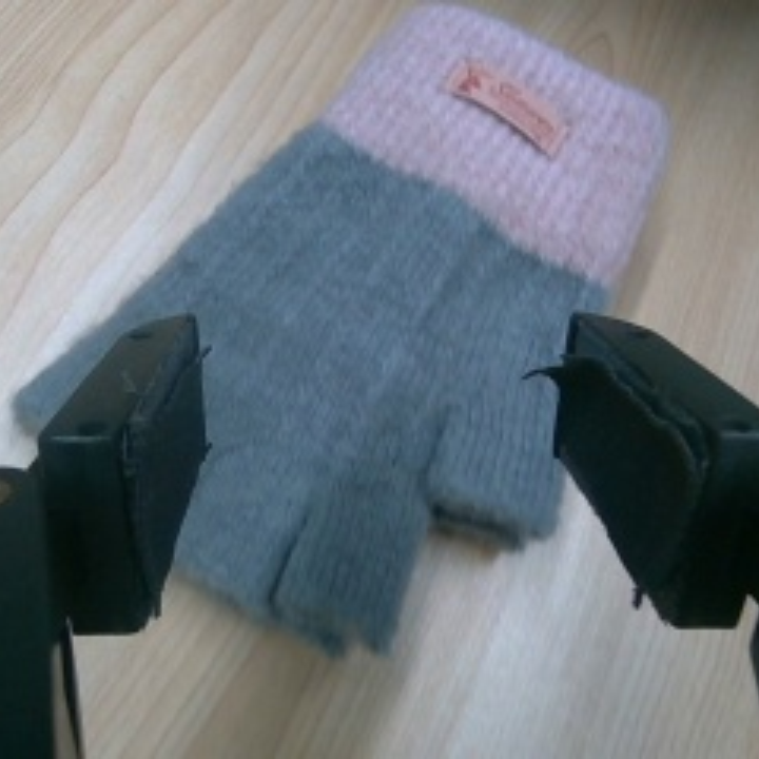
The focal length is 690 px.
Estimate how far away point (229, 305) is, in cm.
16.7
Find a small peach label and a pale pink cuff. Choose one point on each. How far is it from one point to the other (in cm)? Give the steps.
Small peach label: at (479, 86), depth: about 16.5 cm
Pale pink cuff: at (564, 200), depth: about 16.4 cm
Offset across the image: about 3.4 cm
Depth offset = 16.5 - 16.4 = 0.1 cm
Distance = sqrt(offset across the image^2 + depth offset^2) = sqrt(3.4^2 + 0.1^2) = 3.4 cm
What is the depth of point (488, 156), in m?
0.162
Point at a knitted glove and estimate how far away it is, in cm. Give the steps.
Location: (381, 276)
Edge pixels: (178, 565), (651, 104)
Size in pixels = sqrt((651 - 178)^2 + (565 - 104)^2) = 660 px
Physical size: about 15.9 cm
Distance = focal length * physical size / size in pixels = 690 * 15.9 / 660 = 16.6 cm
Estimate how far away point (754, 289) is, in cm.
20.1
